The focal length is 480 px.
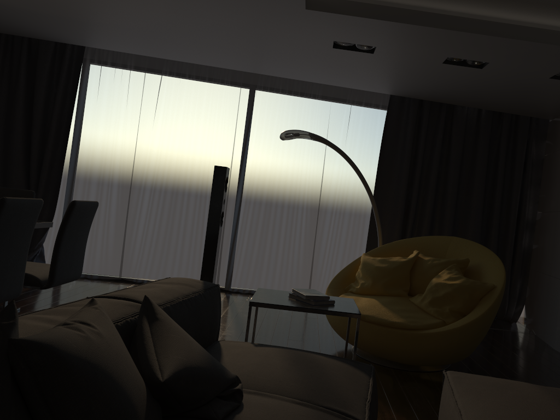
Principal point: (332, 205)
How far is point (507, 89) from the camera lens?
4.73 meters

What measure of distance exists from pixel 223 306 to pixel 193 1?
2.88 meters

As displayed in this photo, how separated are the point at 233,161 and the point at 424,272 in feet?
9.20

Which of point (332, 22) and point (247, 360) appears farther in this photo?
point (332, 22)

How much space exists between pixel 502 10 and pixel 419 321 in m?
2.32

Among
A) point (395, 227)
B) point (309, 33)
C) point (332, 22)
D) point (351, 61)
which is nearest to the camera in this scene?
point (332, 22)

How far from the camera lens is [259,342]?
12.5ft

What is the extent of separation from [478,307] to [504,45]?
6.46 ft

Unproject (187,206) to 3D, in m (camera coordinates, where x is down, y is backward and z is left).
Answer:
(0.01, -5.59, 1.68)

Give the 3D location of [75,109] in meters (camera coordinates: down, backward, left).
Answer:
(-1.08, -5.41, 2.90)

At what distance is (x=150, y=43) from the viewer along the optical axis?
4.66 meters

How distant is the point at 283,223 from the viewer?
18.9ft

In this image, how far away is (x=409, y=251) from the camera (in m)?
4.47

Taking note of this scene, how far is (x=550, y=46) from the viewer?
3.56m

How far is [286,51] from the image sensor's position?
4.41 meters

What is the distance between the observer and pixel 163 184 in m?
5.62

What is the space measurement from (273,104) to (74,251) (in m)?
3.15

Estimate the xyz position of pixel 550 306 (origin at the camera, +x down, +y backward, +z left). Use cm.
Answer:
(106, -504, -228)

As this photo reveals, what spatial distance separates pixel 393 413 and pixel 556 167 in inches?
149

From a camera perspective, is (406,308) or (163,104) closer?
(406,308)

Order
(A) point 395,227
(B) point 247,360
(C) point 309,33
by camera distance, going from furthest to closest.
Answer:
(A) point 395,227, (C) point 309,33, (B) point 247,360

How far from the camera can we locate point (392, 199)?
18.5ft

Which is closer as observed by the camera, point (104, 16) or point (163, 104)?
point (104, 16)
